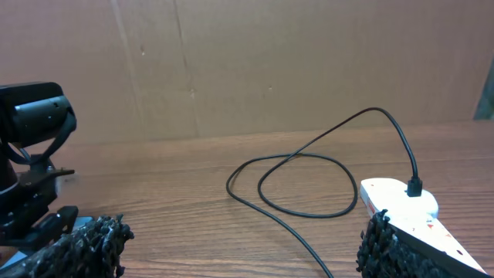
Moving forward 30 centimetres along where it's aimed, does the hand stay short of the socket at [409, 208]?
No.

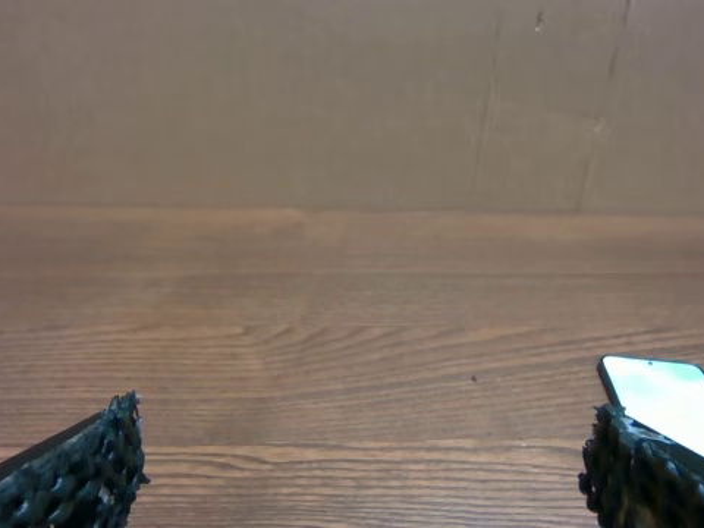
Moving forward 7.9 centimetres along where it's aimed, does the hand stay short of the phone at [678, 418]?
Yes.

